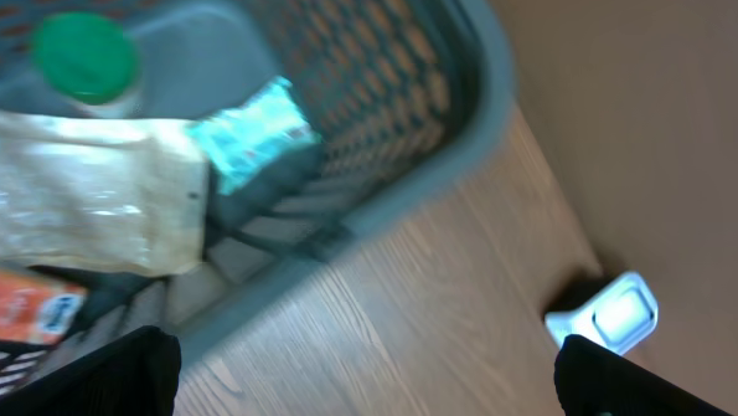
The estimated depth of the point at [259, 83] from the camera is 436 millimeters.
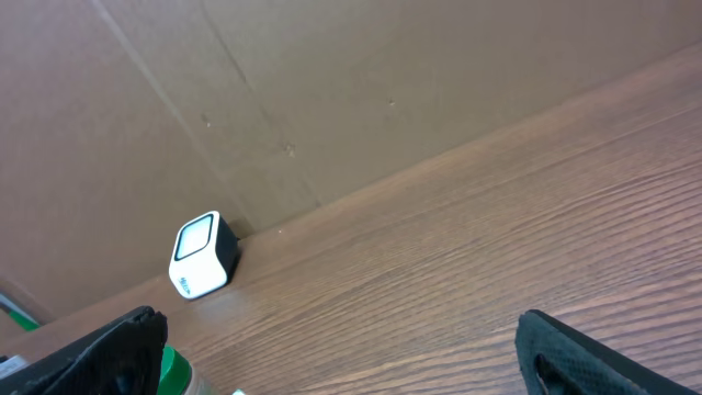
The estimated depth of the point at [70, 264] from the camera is 784 millimeters.
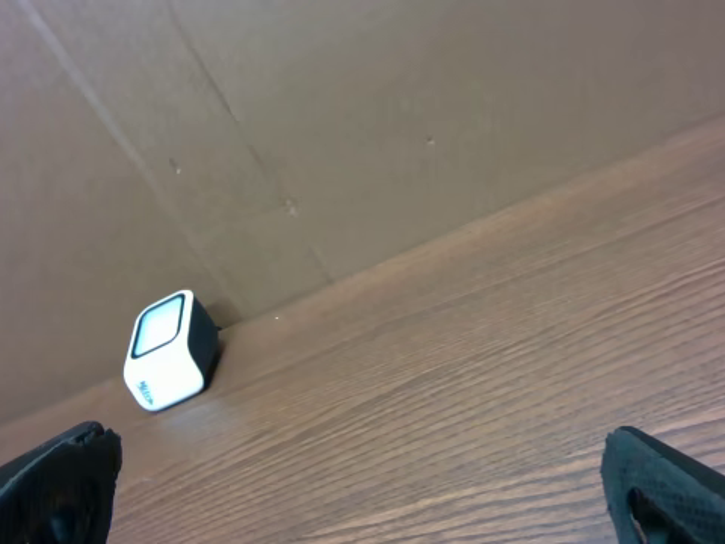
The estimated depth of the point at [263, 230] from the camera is 647 millimeters.
